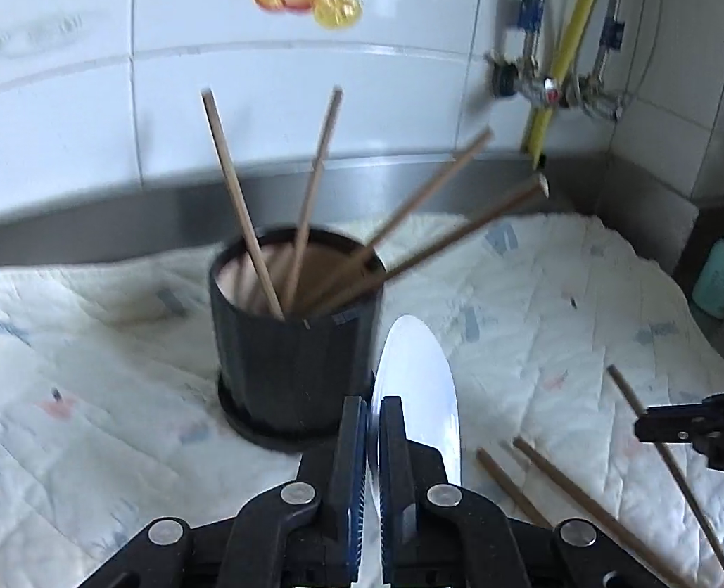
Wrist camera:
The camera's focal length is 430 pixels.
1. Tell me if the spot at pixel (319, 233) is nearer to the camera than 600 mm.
yes
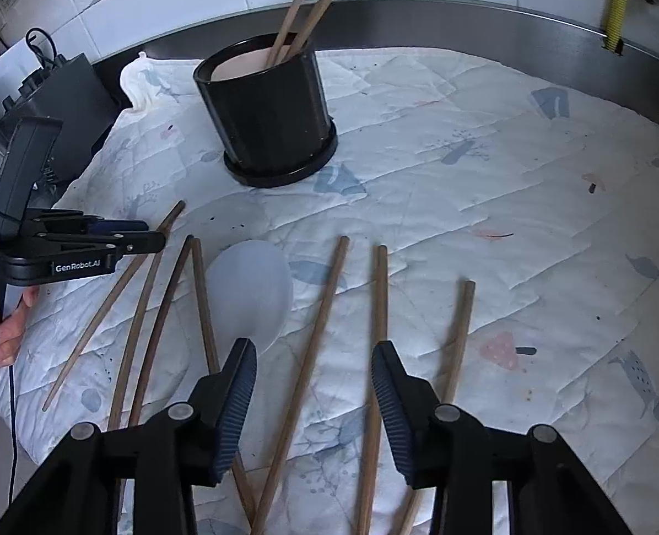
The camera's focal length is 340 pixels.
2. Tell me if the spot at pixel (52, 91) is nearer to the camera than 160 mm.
no
